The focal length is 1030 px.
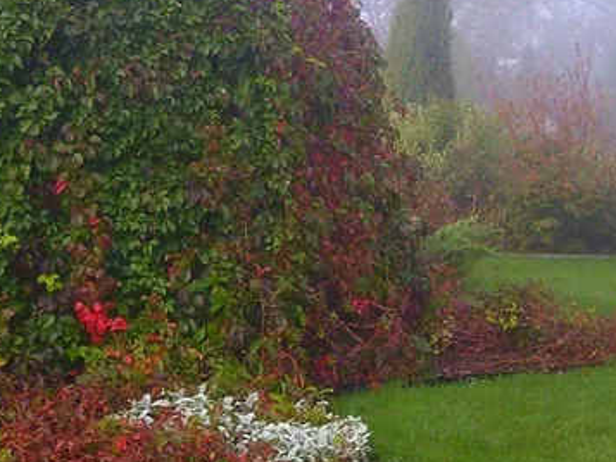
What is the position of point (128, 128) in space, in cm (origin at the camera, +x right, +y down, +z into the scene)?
(-86, -49, 496)

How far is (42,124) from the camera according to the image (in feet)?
15.7

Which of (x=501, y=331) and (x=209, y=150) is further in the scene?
(x=501, y=331)

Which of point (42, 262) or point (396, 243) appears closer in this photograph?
point (42, 262)

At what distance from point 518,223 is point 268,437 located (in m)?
8.00

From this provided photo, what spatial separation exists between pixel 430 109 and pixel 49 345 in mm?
9150

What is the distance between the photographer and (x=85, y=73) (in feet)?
16.2

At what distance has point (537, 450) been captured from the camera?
14.1 ft

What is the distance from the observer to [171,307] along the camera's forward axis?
15.8 ft

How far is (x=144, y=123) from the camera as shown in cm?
498

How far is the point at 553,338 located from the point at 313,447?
2599mm

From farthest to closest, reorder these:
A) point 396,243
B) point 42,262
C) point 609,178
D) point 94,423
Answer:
point 609,178 → point 396,243 → point 42,262 → point 94,423

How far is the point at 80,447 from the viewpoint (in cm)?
370

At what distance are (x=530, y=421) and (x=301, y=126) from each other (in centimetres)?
186

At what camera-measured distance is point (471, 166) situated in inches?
471

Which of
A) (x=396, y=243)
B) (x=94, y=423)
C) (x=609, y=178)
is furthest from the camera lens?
(x=609, y=178)

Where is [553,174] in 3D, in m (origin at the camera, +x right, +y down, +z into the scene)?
(2.77, -0.63, 11.42)

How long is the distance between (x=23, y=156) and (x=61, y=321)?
772 millimetres

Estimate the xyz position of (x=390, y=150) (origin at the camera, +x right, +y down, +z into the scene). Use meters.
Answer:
(0.49, -0.48, 6.04)

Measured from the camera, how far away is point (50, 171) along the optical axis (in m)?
4.77

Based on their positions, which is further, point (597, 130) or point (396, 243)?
point (597, 130)

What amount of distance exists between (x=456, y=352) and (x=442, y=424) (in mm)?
1349

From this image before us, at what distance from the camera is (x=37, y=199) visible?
4823 mm
